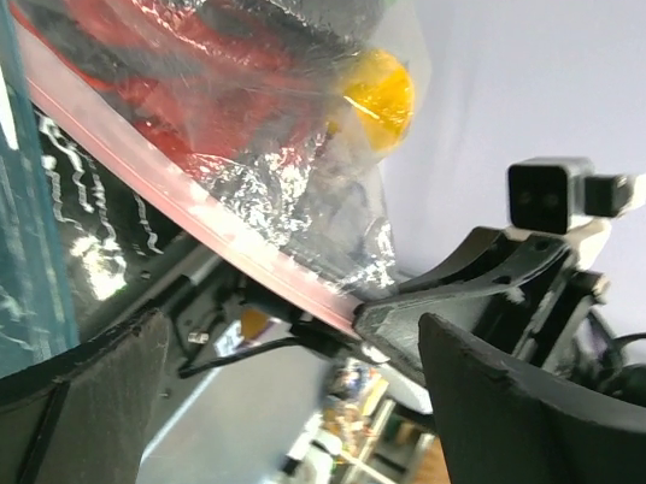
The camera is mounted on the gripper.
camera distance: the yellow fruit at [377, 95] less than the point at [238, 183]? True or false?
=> False
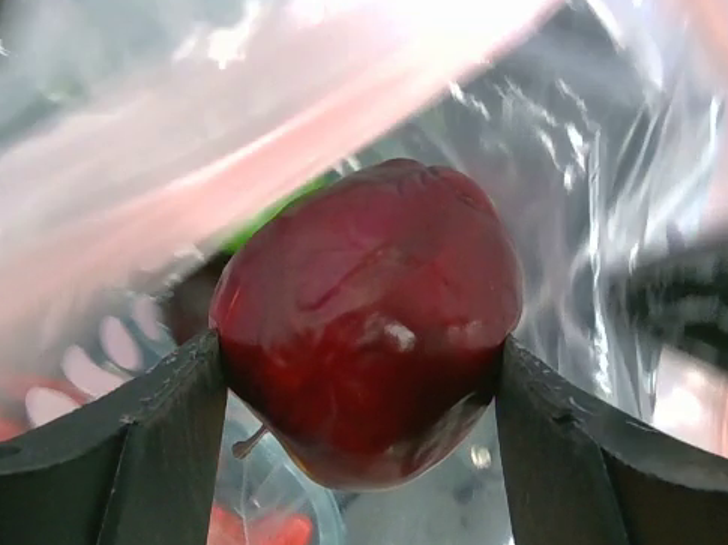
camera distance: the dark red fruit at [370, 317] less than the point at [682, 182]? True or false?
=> True
